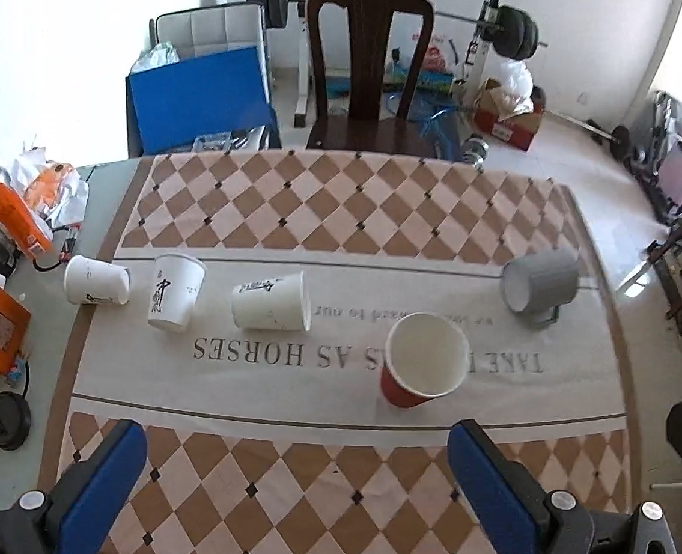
(1) Which object has the greater depth, the checked tablecloth at pixel (322, 206) or pixel (558, 434)?
Solution: checked tablecloth at pixel (322, 206)
(2) Is the red paper cup at pixel (423, 366) out past 20 cm from the camera? Answer yes or no.
Solution: Yes.
(3) Please verify whether the lens is less than 30 cm from the grey mug at pixel (539, 285). Answer yes or no.
Solution: No.
(4) I'm trying to figure out if pixel (89, 228) or the dark wooden chair at pixel (366, 63) is closer to the camera. Which?
Solution: pixel (89, 228)
(5) Give me the range from the camera to the orange bottle at pixel (10, 206). Use centimetres. Roughly is fine. Just the number.
Solution: 40
(6) Depth to pixel (105, 313), please. Use centimetres. Roughly is fine. Just the number.
Solution: 46
(7) For this image, determine the depth of pixel (304, 107). Use centimetres. Roughly is fine. Just the number.
Solution: 196
